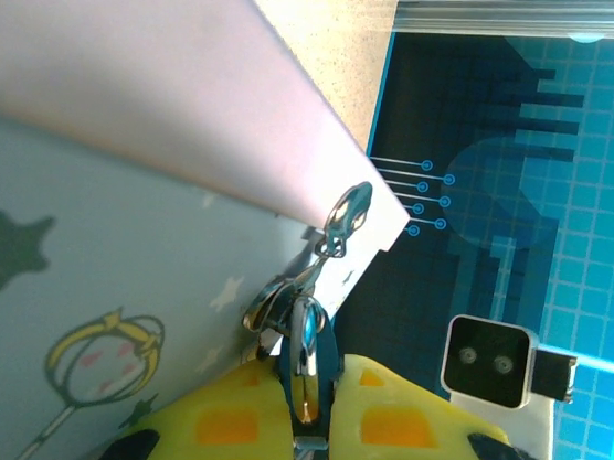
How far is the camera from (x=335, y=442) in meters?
0.061

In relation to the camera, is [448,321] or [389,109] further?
[389,109]

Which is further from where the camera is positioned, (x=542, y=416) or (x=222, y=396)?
(x=542, y=416)

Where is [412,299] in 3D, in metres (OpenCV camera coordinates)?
(0.169, 0.112, 0.692)

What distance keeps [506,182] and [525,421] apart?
0.526m

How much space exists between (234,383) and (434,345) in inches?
25.52

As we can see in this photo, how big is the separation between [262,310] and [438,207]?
65.5cm

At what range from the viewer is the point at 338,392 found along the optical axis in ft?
0.246

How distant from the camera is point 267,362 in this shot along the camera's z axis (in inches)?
3.44

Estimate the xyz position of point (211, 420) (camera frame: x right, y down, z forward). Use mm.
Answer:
(-15, 30, 68)

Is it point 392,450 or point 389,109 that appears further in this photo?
point 389,109

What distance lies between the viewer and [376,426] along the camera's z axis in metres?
0.068

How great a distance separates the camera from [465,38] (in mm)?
718

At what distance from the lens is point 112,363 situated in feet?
0.190

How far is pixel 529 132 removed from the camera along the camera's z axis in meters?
0.669

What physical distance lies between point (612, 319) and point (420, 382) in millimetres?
285

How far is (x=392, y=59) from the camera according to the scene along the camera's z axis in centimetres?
75.6
